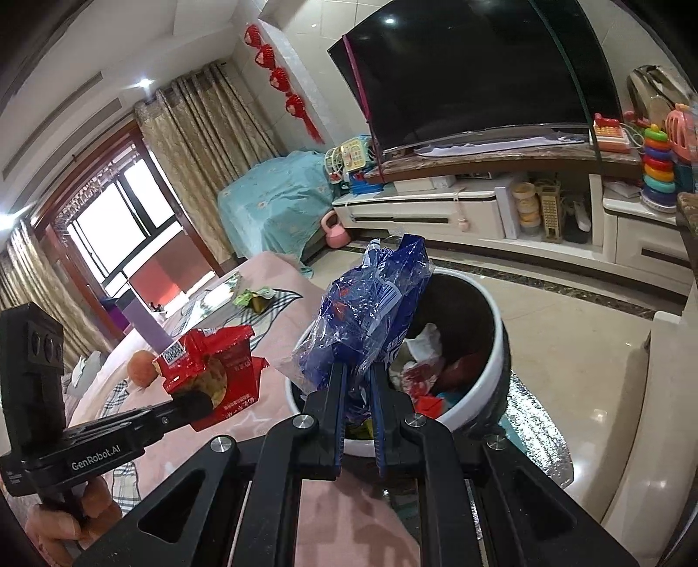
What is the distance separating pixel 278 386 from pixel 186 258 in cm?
390.7

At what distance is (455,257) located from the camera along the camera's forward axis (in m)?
1.168

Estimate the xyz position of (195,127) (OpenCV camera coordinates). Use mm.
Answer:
(-1497, -1631, 1808)

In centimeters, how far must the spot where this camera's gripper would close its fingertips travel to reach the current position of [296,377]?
3.0

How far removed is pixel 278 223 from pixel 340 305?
5.512 ft

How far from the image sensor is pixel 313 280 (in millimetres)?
1677

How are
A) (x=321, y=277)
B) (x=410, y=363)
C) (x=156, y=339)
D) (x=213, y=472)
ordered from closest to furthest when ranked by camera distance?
(x=213, y=472), (x=410, y=363), (x=156, y=339), (x=321, y=277)

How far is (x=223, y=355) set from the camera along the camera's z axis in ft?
0.504

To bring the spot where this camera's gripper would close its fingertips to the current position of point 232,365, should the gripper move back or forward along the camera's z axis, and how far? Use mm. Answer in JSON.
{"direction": "forward", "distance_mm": 29}

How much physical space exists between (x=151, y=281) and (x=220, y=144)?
2.308 metres

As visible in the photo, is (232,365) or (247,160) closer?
(232,365)

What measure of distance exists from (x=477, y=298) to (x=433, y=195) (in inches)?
37.89

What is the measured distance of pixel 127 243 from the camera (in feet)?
9.155

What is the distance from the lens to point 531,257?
863 millimetres

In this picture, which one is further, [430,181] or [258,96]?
[258,96]

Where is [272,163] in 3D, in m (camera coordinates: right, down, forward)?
(-0.715, -1.181, 2.036)

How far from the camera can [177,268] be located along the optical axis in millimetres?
3262

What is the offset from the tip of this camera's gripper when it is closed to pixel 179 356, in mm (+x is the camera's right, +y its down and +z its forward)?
(-114, 0, 15)

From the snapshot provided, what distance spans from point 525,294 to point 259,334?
2.828 ft

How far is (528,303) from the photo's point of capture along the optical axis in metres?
0.780

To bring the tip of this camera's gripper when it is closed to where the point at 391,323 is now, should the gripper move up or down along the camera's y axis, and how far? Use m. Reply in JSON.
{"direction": "up", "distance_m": 0.026}

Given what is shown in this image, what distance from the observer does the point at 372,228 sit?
5.104 ft

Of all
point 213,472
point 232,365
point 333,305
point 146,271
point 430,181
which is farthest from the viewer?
point 146,271

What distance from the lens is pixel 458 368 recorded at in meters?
0.285

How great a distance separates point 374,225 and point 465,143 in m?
0.730

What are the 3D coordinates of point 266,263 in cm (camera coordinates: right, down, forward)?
(-23.5, -9.7, 68.4)

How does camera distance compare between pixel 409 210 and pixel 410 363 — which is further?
pixel 409 210
